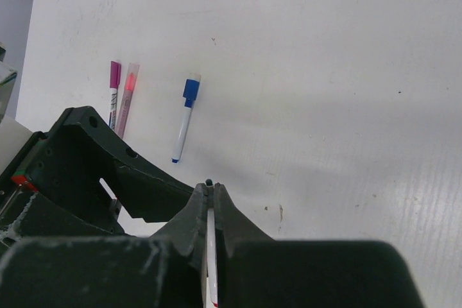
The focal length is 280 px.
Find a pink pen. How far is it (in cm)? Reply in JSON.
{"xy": [133, 67], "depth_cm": 39.9}
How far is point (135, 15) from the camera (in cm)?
40.9
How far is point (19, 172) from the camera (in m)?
0.141
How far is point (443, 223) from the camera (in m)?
0.214
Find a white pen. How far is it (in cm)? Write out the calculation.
Location: (192, 81)
Opposite edges: (174, 162), (194, 74)
Size in the image = √((194 − 174)² + (162 − 74)²) = 90 px
Physical size ≈ 11.4 cm
Depth = focal length × physical size ÷ size in the image = 280 × 11.4 ÷ 90 = 35.5 cm
